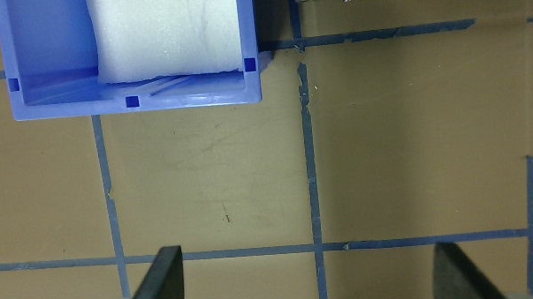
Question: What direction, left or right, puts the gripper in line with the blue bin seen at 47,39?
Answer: Left

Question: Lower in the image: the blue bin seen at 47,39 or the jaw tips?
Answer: The jaw tips

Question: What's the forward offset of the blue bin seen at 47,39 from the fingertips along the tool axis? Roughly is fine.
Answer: About 8 in

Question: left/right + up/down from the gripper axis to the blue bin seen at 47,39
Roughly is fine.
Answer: Left by 8 in, up by 4 in

